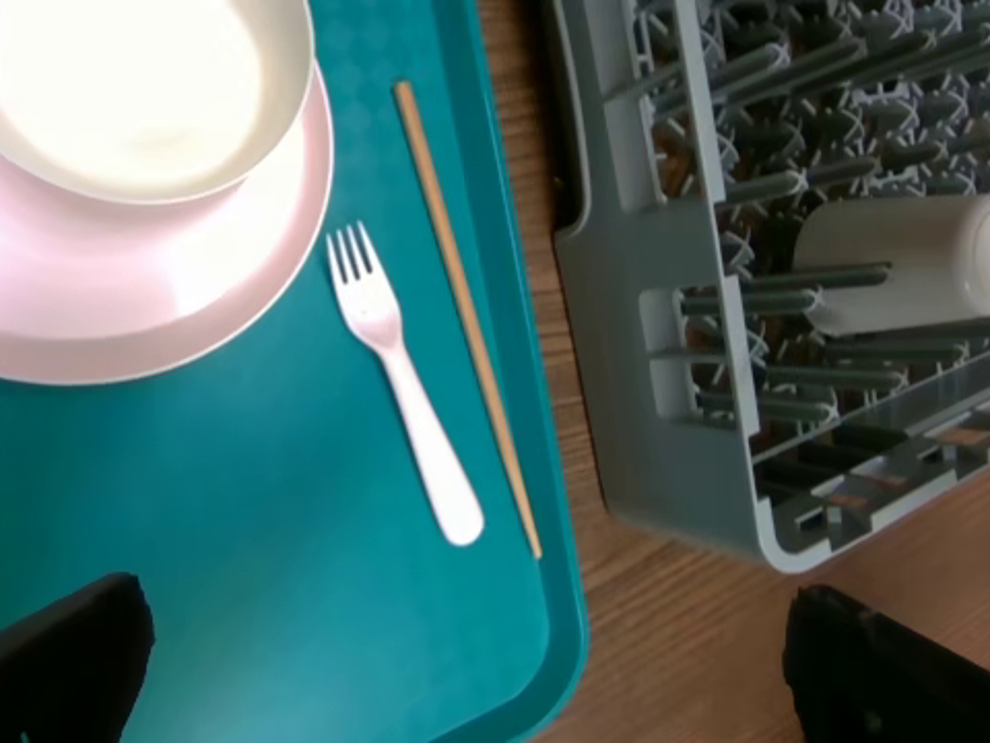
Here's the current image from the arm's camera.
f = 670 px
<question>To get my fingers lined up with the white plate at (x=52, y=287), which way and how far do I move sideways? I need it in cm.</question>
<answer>Estimate: 15.6 centimeters left.</answer>
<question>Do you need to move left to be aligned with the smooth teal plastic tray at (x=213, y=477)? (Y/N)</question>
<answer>Y.</answer>
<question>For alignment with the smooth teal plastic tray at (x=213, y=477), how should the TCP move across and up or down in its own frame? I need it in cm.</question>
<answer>The in-plane displacement from the gripper axis to the smooth teal plastic tray at (x=213, y=477) amounts to 10.8 centimeters left and 9.1 centimeters down.</answer>
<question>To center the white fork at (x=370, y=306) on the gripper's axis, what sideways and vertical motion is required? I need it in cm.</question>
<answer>To center the white fork at (x=370, y=306) on the tool axis, the gripper moves 4.4 centimeters left and 3.2 centimeters down.</answer>
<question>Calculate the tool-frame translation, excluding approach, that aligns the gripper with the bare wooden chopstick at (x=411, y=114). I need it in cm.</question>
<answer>The alignment correction needed for the bare wooden chopstick at (x=411, y=114) in the gripper's frame is 2.6 centimeters left and 4.4 centimeters up.</answer>
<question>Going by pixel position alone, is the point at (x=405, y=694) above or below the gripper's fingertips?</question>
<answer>The point at (x=405, y=694) appears below the gripper's fingertips in the image.</answer>
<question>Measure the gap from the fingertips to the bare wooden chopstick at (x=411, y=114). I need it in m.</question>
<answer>About 0.257 meters from the bare wooden chopstick at (x=411, y=114).</answer>
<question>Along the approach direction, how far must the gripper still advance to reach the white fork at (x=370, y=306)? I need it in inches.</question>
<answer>Approximately 8.3 inches.</answer>
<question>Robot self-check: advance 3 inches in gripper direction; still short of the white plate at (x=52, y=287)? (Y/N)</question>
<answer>Y.</answer>
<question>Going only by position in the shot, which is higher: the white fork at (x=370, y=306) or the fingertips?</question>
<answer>In the shot, the white fork at (x=370, y=306) appears higher than the fingertips.</answer>
